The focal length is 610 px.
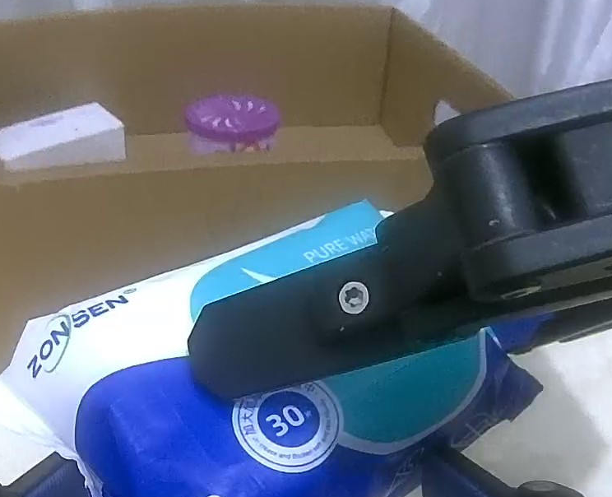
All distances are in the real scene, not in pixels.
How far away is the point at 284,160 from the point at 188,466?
6.98 inches

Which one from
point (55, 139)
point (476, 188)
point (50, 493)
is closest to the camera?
point (476, 188)

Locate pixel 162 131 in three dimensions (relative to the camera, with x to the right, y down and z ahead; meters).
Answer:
(-0.120, -0.102, 0.508)

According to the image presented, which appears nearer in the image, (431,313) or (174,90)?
(431,313)

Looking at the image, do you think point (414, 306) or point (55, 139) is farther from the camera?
point (55, 139)

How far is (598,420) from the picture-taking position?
0.317 m

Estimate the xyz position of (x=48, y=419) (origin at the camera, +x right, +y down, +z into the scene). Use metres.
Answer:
(-0.051, 0.033, 0.111)

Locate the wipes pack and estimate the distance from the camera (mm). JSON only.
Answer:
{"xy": [261, 466], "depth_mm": 104}

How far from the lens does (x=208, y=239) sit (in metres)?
0.272

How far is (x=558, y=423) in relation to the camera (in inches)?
12.32

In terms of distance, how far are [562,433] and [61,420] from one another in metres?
0.283

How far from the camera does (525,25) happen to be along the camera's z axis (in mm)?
657

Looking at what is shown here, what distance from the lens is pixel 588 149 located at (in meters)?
0.068

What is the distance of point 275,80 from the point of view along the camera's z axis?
0.511 metres

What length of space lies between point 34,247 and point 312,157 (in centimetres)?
12.8

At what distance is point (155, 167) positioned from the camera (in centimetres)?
24.8

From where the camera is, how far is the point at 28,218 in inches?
9.55

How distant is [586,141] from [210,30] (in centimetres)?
45.1
